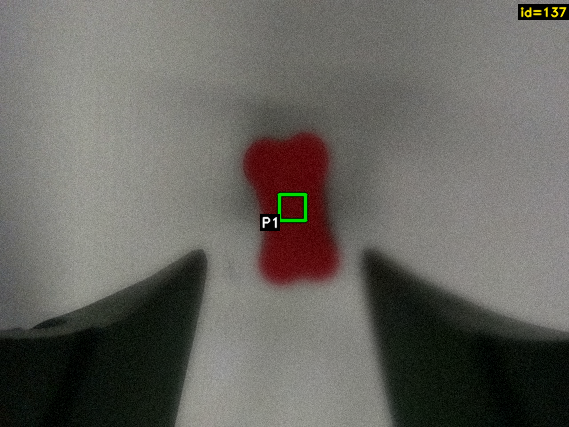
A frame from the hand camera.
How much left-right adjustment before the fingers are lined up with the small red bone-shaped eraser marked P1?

right 0.5 centimeters

